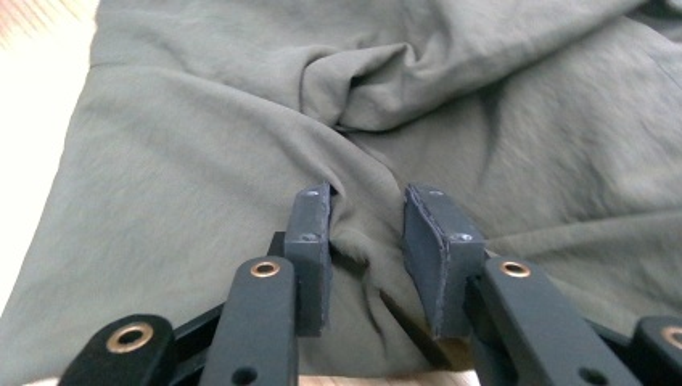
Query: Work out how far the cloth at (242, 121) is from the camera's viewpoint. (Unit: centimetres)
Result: 14.8 centimetres.
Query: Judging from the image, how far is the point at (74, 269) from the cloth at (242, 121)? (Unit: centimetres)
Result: 8.1 centimetres.
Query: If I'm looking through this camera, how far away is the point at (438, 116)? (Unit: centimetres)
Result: 15.2 centimetres.
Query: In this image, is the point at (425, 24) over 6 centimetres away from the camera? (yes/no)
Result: Yes.
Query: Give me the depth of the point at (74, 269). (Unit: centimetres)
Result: 11.9 centimetres.
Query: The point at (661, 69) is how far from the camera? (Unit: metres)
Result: 0.145 metres.
